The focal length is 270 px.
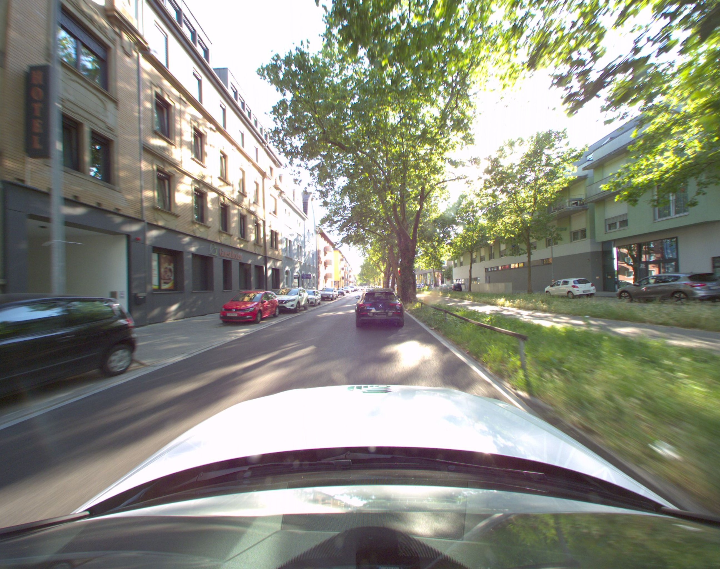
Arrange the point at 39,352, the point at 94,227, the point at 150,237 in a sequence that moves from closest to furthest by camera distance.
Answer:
the point at 39,352 < the point at 94,227 < the point at 150,237

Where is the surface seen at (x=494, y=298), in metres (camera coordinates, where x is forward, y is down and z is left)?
(16.46, 0.95, -7.92)

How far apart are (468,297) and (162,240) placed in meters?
19.2

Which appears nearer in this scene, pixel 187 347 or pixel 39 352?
pixel 39 352

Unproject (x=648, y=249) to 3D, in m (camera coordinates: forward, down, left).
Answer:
(21.91, -2.64, -23.01)

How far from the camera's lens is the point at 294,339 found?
8.13 meters

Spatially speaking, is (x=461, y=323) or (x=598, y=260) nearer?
(x=461, y=323)

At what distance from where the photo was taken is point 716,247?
1614 centimetres

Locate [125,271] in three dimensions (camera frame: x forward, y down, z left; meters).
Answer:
(10.43, -0.45, 9.29)

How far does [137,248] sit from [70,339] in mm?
7915

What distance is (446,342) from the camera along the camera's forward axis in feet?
24.0

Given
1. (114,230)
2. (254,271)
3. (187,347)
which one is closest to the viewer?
(187,347)

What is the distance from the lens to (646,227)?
19.2 meters

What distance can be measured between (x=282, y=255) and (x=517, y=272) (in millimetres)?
31780

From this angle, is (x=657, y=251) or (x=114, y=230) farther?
(x=657, y=251)

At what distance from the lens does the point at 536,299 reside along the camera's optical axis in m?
14.7

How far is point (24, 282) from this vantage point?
23.5ft

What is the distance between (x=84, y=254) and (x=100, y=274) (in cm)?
105

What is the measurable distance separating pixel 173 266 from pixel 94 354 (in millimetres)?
10137

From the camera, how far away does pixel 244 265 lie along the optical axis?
819 inches

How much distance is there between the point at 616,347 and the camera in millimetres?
4540

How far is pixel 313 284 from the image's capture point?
43.0 m

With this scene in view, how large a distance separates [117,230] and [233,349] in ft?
23.6
